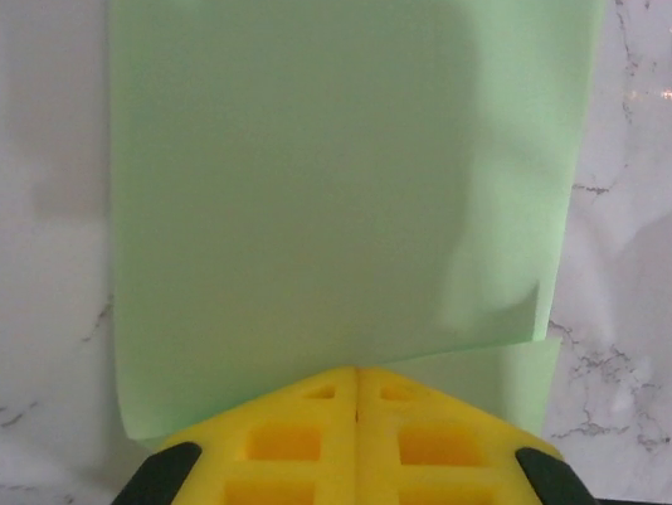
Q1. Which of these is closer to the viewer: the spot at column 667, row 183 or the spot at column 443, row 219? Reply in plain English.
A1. Closer: the spot at column 443, row 219

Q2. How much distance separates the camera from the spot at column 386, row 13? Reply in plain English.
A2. I'd estimate 81 mm.

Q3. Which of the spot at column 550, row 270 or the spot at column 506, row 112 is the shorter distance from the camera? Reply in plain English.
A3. Should be the spot at column 506, row 112.

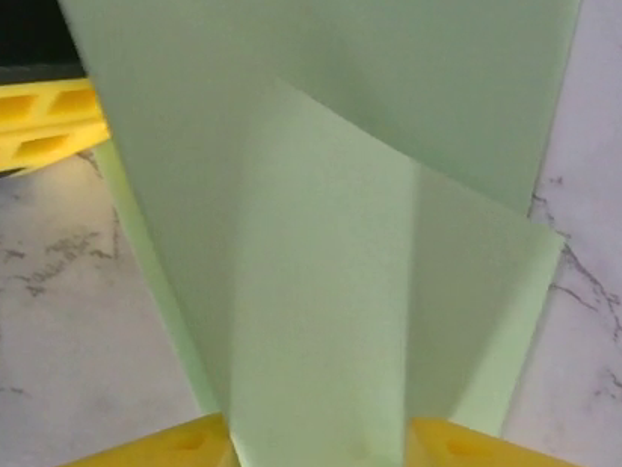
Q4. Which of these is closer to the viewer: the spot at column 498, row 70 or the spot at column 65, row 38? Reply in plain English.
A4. Closer: the spot at column 65, row 38

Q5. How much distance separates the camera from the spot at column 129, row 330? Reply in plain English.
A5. I'd estimate 120 mm.

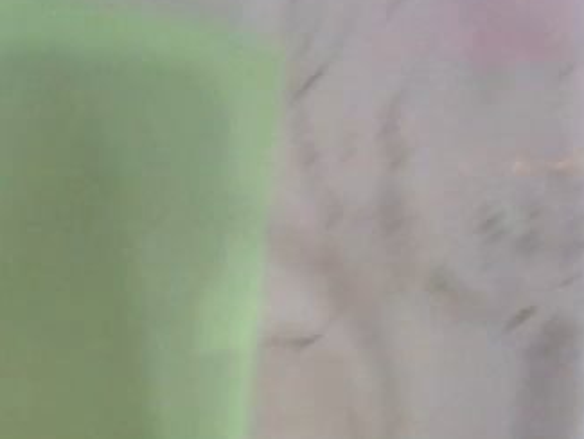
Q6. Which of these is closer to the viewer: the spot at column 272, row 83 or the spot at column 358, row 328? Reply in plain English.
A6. Closer: the spot at column 272, row 83

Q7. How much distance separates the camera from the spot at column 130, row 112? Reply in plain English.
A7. I'd estimate 139 mm.

